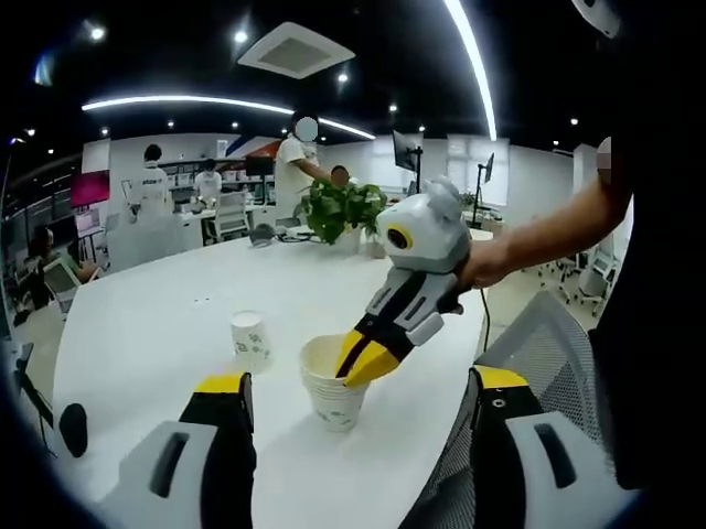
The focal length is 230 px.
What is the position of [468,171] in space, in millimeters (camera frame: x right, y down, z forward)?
(2709, -2263, 4965)

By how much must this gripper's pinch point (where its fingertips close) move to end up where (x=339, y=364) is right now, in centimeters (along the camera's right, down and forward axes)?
(-1.5, 4.3, 7.8)

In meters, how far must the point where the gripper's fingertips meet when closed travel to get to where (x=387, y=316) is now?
0.10

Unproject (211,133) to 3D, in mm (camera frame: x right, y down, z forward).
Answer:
(-3523, -3107, 4132)

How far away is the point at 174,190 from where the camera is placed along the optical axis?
3639 mm

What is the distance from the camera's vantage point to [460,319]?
48.9 cm

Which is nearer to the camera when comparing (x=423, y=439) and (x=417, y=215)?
(x=417, y=215)

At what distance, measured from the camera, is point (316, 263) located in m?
0.82

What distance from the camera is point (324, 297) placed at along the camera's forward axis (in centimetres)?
58.1

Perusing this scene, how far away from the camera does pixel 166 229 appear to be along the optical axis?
0.84 m

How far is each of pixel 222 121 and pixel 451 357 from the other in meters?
5.99

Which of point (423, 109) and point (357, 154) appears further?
point (357, 154)

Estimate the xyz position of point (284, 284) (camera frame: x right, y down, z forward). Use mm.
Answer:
(-211, 61, 639)

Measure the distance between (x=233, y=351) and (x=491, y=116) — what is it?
4639 millimetres

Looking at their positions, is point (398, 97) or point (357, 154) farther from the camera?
point (357, 154)

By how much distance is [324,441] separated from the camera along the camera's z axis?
216 mm

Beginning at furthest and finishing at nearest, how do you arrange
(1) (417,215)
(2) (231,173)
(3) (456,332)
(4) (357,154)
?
(4) (357,154) > (2) (231,173) > (3) (456,332) > (1) (417,215)

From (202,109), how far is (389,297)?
5.37m

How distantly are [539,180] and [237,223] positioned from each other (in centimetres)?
611.7

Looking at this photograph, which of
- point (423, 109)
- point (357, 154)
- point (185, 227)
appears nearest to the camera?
point (185, 227)

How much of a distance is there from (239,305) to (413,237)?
18.61 inches

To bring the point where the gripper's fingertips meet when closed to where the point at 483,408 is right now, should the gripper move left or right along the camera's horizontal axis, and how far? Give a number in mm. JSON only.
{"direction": "right", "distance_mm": 50}

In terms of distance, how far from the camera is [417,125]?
494.2 centimetres

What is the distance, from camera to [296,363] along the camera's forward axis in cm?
34.8

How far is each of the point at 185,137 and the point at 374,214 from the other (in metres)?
5.49

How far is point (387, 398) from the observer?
287mm

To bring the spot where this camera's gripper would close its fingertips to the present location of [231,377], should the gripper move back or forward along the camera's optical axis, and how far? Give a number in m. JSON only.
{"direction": "back", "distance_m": 0.033}
